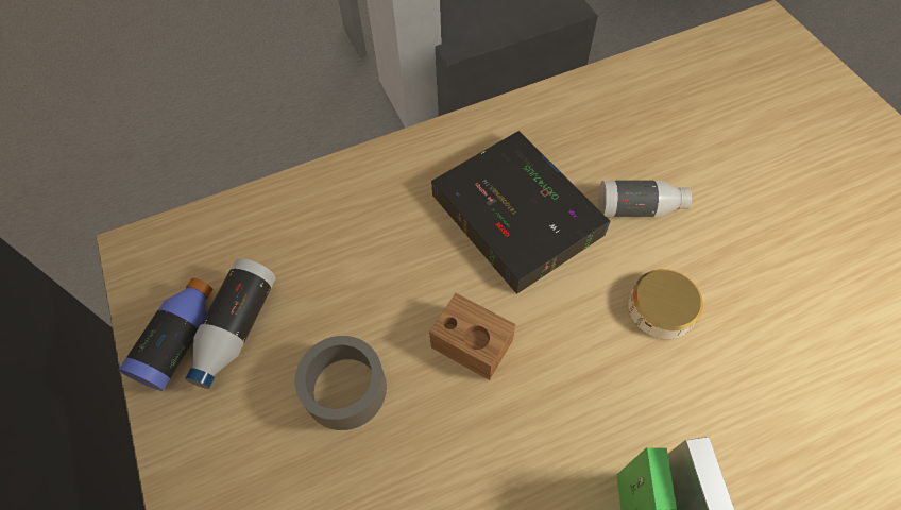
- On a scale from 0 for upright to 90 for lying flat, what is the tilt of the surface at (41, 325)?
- 0°
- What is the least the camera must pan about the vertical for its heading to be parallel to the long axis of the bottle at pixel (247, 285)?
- 18°
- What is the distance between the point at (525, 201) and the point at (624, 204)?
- 13 centimetres
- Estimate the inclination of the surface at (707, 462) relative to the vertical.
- 90°
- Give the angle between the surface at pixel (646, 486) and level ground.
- 89°
